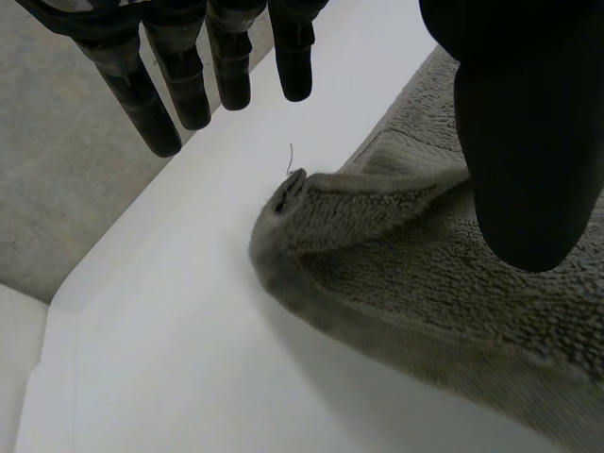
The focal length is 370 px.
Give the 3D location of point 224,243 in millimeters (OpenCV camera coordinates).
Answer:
(-61, 11, 287)

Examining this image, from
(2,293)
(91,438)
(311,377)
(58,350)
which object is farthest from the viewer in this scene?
(2,293)

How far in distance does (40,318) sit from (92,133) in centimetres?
25.1

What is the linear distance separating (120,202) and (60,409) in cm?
30.5

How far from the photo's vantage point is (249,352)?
0.197 metres

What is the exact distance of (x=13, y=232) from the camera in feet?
1.584

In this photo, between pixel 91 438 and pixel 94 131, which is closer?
pixel 91 438

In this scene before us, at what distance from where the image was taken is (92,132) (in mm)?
487

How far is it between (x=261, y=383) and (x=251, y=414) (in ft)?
0.047

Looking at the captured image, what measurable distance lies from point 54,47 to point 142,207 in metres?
0.212

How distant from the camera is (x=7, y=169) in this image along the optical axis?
457 mm

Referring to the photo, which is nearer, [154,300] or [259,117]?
[154,300]

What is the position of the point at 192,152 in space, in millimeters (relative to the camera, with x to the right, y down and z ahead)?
(-145, -102, 490)

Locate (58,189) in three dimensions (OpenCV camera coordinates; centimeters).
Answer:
(-32.7, -5.4, 49.0)

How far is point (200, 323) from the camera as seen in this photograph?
0.795 feet

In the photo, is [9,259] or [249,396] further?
[9,259]

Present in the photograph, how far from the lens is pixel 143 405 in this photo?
22.8 cm

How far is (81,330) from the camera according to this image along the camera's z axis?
0.369 meters

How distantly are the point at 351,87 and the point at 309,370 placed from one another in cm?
26.3

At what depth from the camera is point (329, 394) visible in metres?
0.153

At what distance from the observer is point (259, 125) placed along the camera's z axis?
41.0 cm

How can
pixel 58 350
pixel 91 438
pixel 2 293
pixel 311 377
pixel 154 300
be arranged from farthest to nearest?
pixel 2 293 → pixel 58 350 → pixel 154 300 → pixel 91 438 → pixel 311 377

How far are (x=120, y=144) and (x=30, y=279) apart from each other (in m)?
0.226
